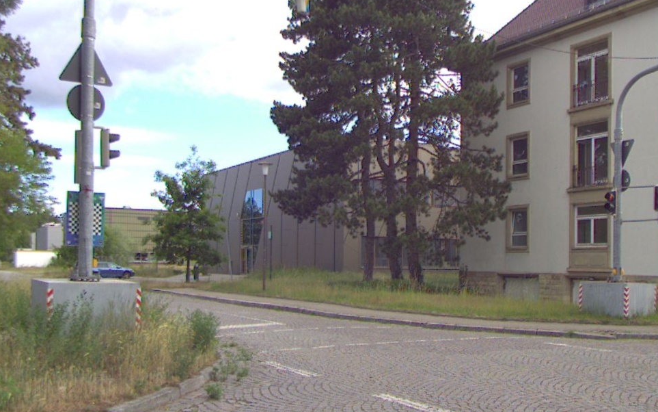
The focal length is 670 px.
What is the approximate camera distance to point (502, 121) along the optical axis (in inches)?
1368

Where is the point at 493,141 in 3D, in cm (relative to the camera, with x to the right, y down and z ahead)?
(850, -319, 3519)

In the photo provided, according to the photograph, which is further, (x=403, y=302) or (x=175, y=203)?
(x=175, y=203)

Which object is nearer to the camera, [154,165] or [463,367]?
[463,367]

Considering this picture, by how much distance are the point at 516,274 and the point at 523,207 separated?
332 cm

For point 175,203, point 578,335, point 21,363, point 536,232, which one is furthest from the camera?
point 175,203

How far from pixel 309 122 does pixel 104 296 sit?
22.4 m

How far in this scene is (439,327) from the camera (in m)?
14.9

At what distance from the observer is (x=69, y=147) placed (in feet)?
36.0

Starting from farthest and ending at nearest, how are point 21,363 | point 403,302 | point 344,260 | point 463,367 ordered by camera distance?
point 344,260 > point 403,302 > point 463,367 > point 21,363

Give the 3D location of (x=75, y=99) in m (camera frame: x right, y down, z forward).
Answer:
(-4.09, -1.64, 10.90)

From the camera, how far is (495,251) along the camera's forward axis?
3472cm

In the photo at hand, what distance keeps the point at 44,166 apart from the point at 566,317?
29.5m

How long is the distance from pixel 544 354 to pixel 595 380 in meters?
2.27

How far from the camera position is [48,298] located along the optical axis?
9.77 m

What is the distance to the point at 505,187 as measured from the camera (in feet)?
113

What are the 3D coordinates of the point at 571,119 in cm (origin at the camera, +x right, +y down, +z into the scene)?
(1108, -377, 3126)

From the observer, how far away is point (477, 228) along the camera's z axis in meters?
35.8

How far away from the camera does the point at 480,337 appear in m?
13.0

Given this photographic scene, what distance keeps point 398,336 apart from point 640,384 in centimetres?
528

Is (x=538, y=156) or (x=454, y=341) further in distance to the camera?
(x=538, y=156)

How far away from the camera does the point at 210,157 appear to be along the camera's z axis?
3988cm

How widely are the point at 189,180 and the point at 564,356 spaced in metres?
31.3
